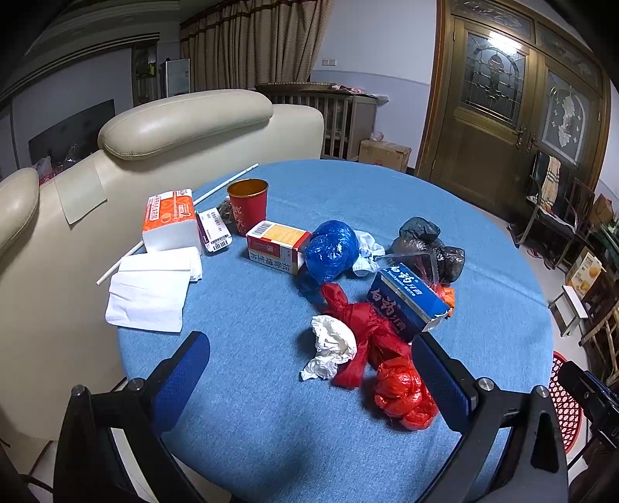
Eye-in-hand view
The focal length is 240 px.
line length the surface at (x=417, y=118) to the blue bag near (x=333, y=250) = 251.1cm
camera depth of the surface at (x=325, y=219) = 45.8cm
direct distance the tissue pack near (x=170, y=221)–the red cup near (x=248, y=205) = 12.4cm
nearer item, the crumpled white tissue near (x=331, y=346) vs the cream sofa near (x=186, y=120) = The crumpled white tissue
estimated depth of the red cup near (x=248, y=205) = 35.7cm
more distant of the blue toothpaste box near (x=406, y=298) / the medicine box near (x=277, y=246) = The medicine box
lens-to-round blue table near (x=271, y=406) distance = 20.1cm
